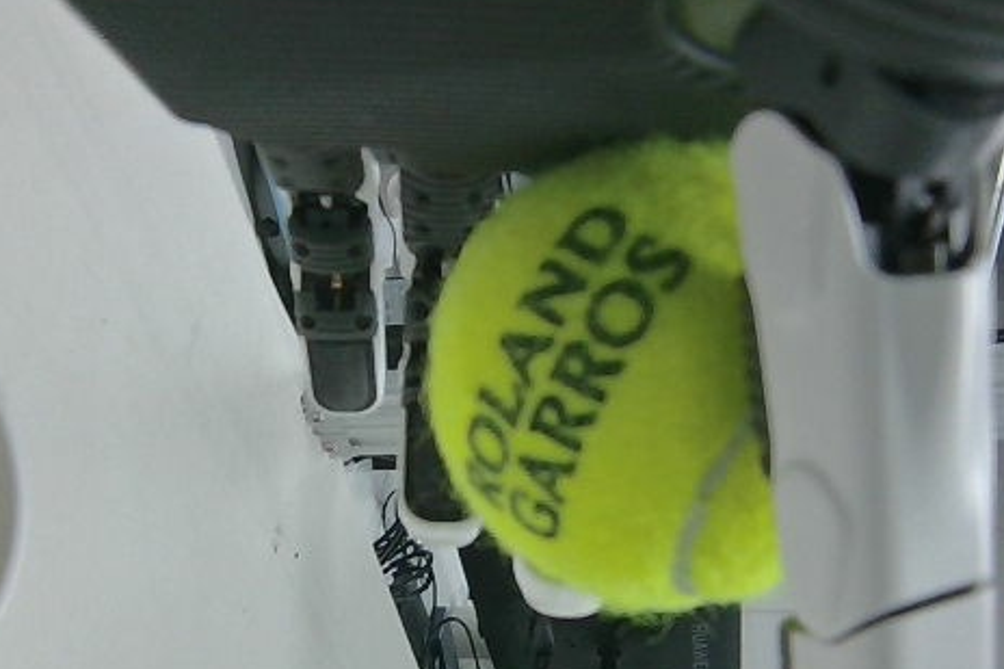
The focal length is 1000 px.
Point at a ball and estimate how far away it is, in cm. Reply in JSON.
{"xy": [604, 379], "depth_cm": 10.0}
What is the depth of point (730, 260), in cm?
9.4
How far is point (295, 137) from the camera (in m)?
0.096
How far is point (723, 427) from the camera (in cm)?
10.0
